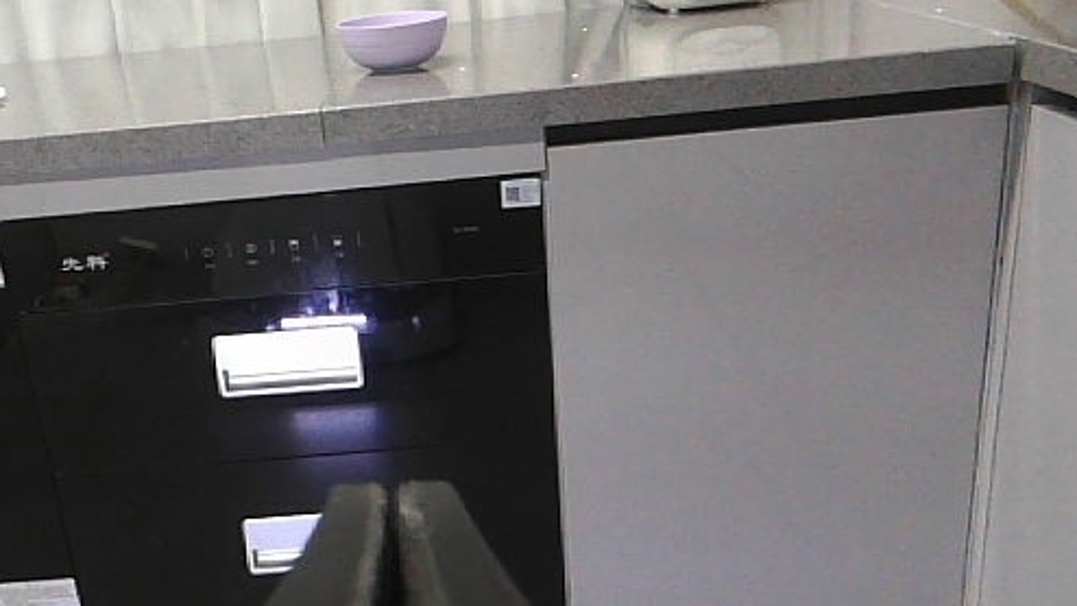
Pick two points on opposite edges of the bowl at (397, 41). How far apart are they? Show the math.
Actual size ~ 12.0 cm
Endpoints: (341, 41), (441, 41)
Size in pixels = 441 - 341 = 100 px
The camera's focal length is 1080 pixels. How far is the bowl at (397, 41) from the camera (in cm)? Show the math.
Distance = focal length * actual size / size in pixels = 1080 * 12.0 / 100 = 129.6 cm
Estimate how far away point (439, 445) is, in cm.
125.3
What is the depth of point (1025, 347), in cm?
110.3
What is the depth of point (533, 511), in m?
1.290
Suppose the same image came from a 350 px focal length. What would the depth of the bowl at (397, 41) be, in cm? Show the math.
Distance = focal length * actual size / size in pixels = 350 * 12.0 / 100 = 42.0 cm
